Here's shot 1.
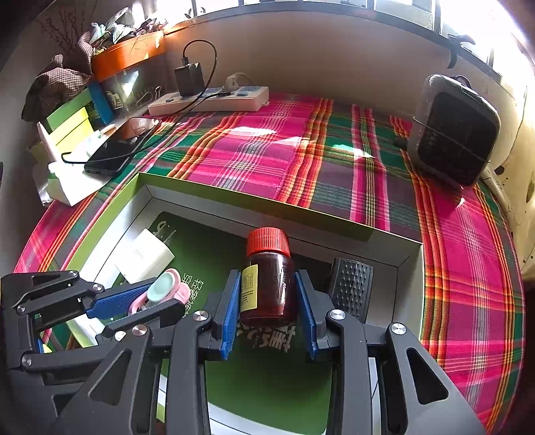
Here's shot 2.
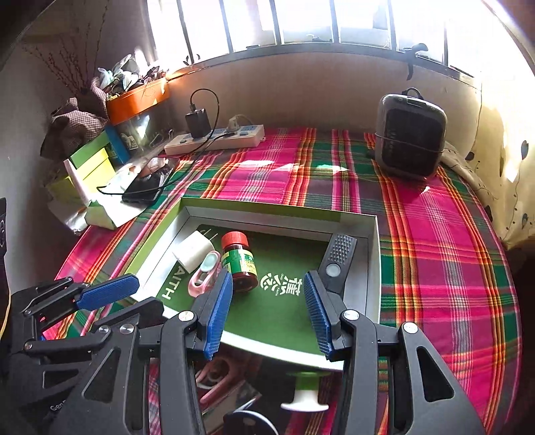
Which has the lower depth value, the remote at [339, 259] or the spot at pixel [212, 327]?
spot at pixel [212, 327]
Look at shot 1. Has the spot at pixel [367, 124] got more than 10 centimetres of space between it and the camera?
Yes.
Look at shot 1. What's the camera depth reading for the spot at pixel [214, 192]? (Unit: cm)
14.7
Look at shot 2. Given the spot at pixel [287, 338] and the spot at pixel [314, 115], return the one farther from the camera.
spot at pixel [314, 115]
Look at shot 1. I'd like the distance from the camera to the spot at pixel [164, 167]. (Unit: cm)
22.2
